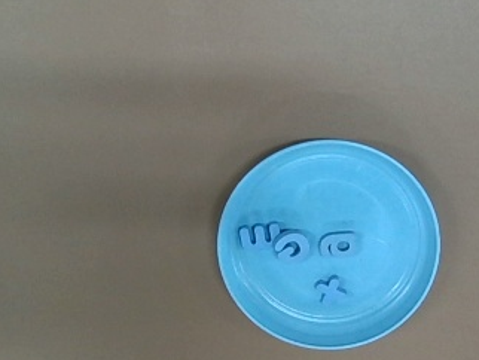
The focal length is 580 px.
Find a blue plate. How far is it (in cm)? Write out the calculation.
Pixel: (329, 231)
Edges: (217, 244), (439, 244)
Size in pixels = 439 - 217 = 222 px
Physical size ≈ 19.8 cm
Distance = focal length · physical size / size in pixels = 580 · 19.8 / 222 = 51.7 cm
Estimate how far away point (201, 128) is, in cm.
51.2
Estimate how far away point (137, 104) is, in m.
0.507
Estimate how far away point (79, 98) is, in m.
0.506
